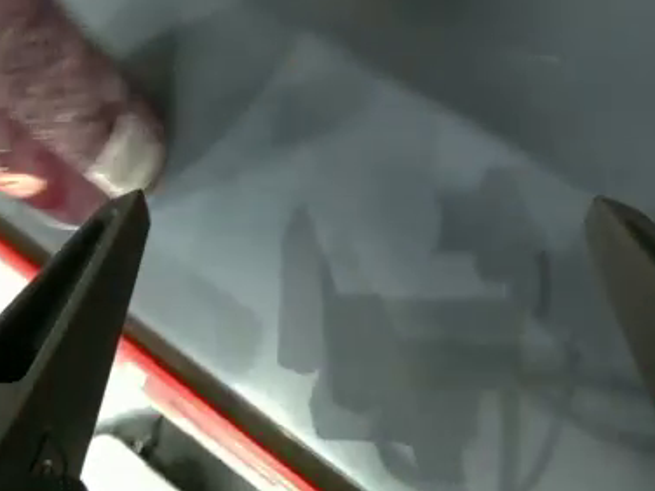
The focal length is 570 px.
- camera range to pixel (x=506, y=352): 22.5 cm.
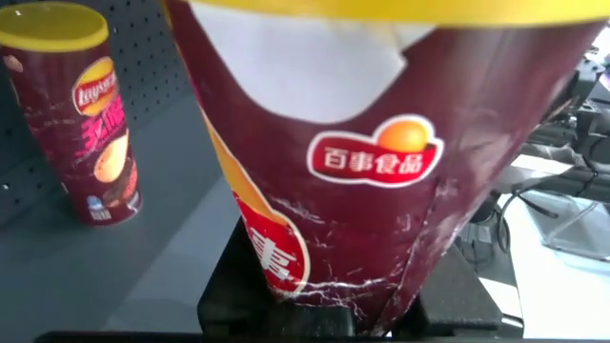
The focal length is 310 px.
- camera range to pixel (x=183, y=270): 32.0 cm.
